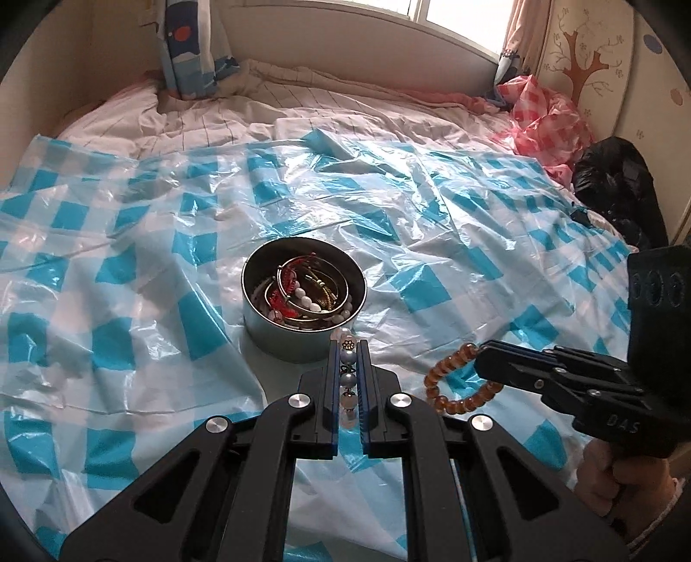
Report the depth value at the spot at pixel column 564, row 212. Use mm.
513
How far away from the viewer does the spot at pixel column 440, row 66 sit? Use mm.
884
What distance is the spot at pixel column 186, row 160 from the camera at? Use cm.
39.2
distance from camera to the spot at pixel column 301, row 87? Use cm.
72.0
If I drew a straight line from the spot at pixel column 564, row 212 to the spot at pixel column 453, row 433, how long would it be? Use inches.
29.5
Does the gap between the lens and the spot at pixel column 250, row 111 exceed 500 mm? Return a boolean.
True
